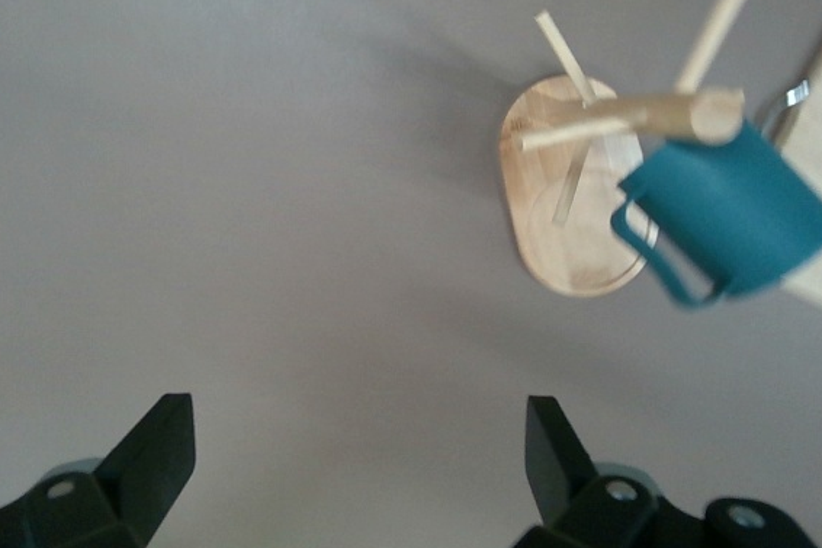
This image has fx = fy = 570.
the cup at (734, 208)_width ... 90 millimetres
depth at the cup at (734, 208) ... 305 millimetres
